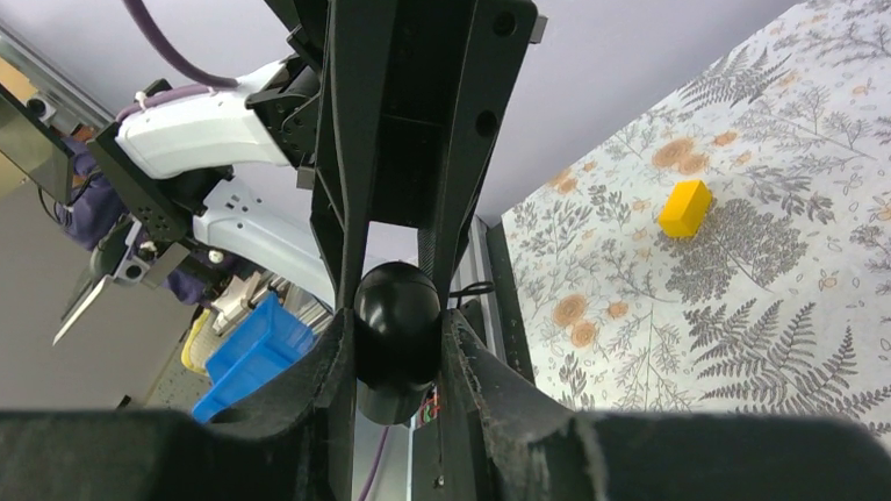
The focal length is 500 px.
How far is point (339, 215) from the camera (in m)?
0.184
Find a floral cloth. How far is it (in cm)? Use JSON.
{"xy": [728, 320], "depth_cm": 38.7}
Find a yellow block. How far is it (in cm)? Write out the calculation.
Position in the image: (690, 198)
Edge pixels: (671, 236), (701, 180)
Apparent span = sqrt((701 - 671)^2 + (236 - 180)^2) = 64 px
True span: about 5.8 cm
Distance from the camera = focal length * true span / apparent span = 500 * 5.8 / 64 = 45.3 cm
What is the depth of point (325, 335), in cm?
11.6
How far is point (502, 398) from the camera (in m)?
0.080
